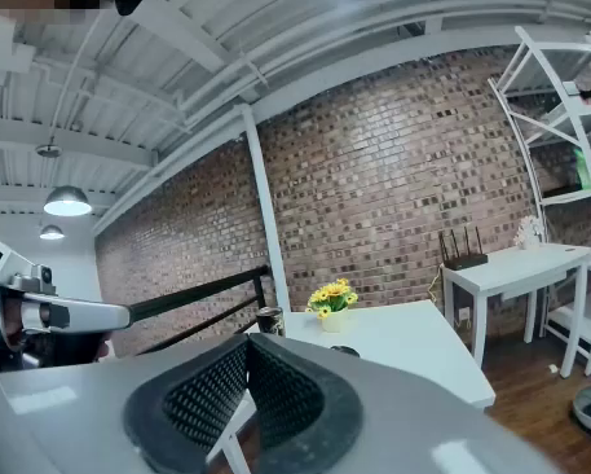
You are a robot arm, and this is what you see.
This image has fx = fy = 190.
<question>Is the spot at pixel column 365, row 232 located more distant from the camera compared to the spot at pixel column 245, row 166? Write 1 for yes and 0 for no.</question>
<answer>0</answer>
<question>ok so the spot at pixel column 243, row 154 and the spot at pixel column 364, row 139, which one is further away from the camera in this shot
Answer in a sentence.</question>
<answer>Checking the spot at pixel column 243, row 154 against the spot at pixel column 364, row 139, the farther from the camera turns out to be the spot at pixel column 243, row 154.</answer>
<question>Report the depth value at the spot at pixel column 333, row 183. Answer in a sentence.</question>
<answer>From where the picture was taken, the spot at pixel column 333, row 183 is about 151 centimeters away.</answer>
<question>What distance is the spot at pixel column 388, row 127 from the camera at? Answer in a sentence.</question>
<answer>From the viewpoint of this photo, the spot at pixel column 388, row 127 is 133 centimeters away.</answer>
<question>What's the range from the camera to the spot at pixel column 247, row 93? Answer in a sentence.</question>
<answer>The depth of the spot at pixel column 247, row 93 is 159 centimeters.</answer>
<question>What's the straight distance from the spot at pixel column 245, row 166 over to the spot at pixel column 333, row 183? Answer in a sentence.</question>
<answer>The spot at pixel column 245, row 166 and the spot at pixel column 333, row 183 sit about 85 centimeters from each other.</answer>
